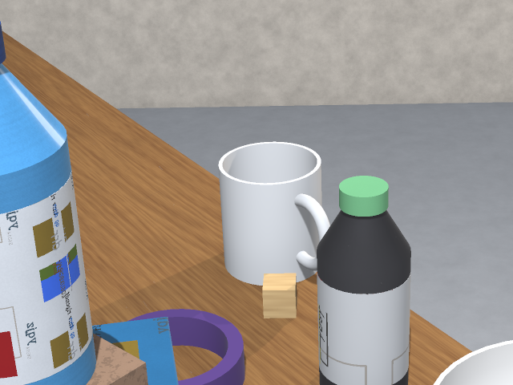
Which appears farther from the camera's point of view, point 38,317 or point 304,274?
point 304,274

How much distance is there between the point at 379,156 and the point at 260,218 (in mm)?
2519

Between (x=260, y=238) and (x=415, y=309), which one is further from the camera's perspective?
(x=415, y=309)

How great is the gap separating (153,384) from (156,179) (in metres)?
0.491

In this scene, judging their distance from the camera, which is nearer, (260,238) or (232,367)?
(232,367)

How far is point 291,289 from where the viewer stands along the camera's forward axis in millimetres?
786

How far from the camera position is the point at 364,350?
2.220 ft

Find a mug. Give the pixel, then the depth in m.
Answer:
(271, 210), 0.809 m

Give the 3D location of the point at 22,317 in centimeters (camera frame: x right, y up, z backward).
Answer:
(-8.8, -4.7, -41.0)

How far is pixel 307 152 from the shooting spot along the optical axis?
854mm

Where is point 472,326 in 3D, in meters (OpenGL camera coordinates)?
(0.488, -0.302, -2.453)

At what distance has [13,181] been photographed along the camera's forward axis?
0.387 m

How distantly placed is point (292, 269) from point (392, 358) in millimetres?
167

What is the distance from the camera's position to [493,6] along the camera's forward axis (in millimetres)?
3503

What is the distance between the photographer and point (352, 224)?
0.656 metres

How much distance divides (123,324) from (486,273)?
2.163 meters

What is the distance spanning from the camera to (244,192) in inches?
31.80

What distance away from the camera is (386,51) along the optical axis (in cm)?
359.3
